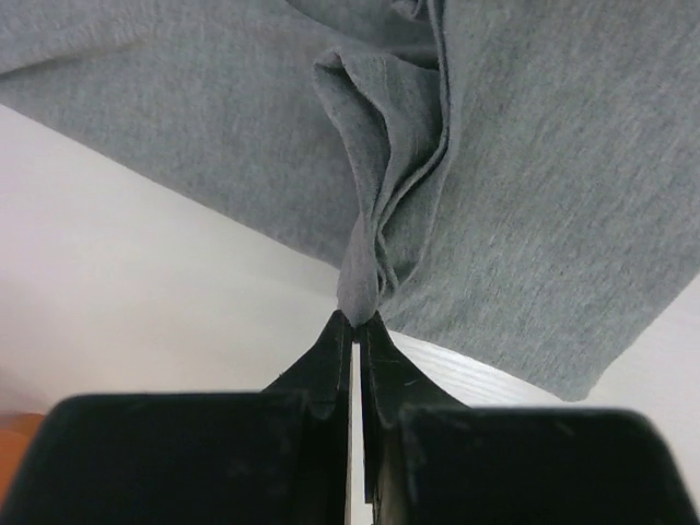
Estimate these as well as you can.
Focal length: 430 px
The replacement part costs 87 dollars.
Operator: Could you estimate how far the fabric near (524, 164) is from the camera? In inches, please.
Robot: Approx. 6.7 inches
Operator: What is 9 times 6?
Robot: 54
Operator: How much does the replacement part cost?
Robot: The replacement part costs 87 dollars.
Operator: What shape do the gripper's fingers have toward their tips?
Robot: Tapered to a narrow point
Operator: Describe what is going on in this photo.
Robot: A dark two-fingered gripper is pinching a fold of soft grey cloth and bunching it up. The cloth lies on a plain white surface, and a bit of something orange shows in the lower left corner.
